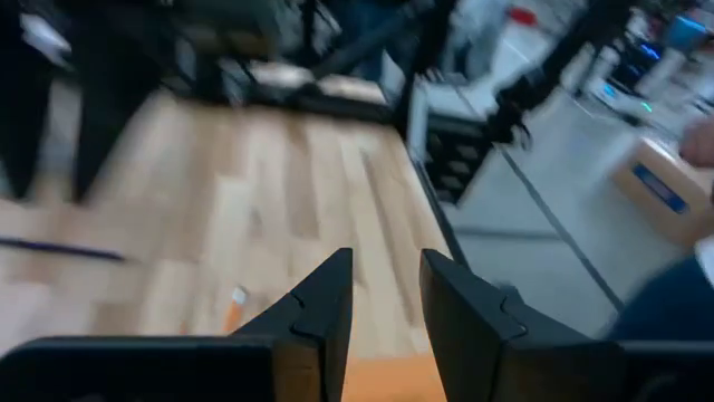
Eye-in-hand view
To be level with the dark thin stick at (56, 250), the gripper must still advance 220 millimeters.
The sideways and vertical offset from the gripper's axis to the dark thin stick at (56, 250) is 312 millimeters left and 109 millimeters down.
